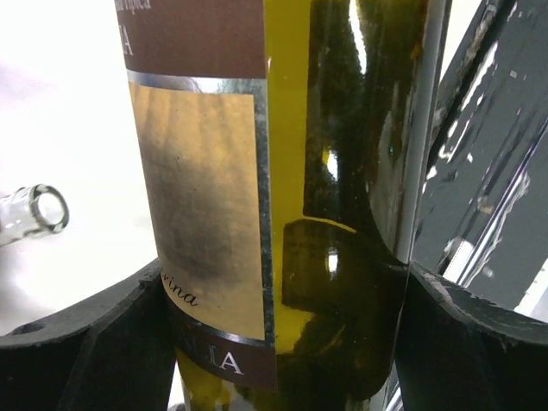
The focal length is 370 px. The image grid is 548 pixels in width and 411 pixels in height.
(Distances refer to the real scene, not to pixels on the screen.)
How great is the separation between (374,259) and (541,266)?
266mm

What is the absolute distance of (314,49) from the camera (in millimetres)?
63

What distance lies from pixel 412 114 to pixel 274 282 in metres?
0.05

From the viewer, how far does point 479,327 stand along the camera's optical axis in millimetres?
68

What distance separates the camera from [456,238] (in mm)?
275

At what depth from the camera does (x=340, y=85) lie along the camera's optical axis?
0.217 feet

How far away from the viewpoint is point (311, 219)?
75 mm

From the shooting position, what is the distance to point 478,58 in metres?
0.25

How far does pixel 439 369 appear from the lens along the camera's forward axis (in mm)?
86

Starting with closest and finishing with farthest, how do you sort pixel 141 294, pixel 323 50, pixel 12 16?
pixel 323 50, pixel 141 294, pixel 12 16

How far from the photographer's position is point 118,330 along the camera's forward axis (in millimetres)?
82

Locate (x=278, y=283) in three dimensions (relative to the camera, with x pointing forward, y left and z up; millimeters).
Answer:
(81, -1, -17)

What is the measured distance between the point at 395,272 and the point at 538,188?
0.776 feet

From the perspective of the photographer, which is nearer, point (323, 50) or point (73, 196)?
point (323, 50)

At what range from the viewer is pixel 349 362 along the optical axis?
0.09 metres

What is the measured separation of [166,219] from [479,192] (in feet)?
0.82

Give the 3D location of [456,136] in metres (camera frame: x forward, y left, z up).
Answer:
(0.259, -0.130, 0.049)

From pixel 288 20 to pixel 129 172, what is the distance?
0.795 feet

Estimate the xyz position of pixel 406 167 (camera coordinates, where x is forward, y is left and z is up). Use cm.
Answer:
(8.1, -2.9, 0.8)

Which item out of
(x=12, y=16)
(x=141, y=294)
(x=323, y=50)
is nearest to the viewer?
(x=323, y=50)

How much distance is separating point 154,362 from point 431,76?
100 millimetres

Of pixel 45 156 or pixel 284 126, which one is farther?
pixel 45 156

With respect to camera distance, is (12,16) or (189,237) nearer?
(189,237)
